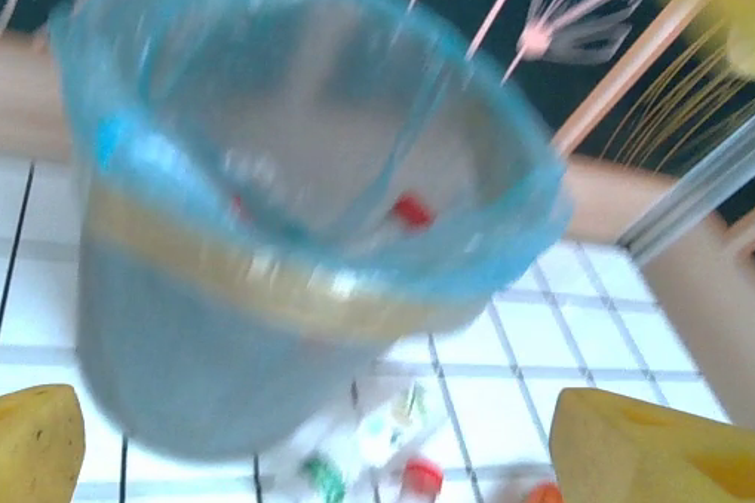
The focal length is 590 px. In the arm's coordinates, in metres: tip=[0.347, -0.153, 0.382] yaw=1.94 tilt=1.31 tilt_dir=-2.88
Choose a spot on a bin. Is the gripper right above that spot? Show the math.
Bin: pixel (282, 287)
Where the gripper would land: below the picture
Offset right in the picture ≈ 0.022 m
Offset up in the picture ≈ 0.098 m
Picture right, in the arm's axes = (cos(yaw), sin(yaw)) = (cos(1.94), sin(1.94)) = (-0.361, 0.933)
Picture up, in the arm's axes = (-sin(yaw), cos(yaw)) = (-0.933, -0.361)
Move = offset right × picture right + offset up × picture up = 0.022 × (-0.361, 0.933) + 0.098 × (-0.933, -0.361) = (-0.099, -0.015) m
Target = tip + move = (0.347, -0.153) + (-0.099, -0.015) = (0.248, -0.168) m
Length of the move = √((-0.099)² + (-0.015)²) = 0.100 m
Lined up (within 0.02 m)? 0.100 ≥ 0.02, so no
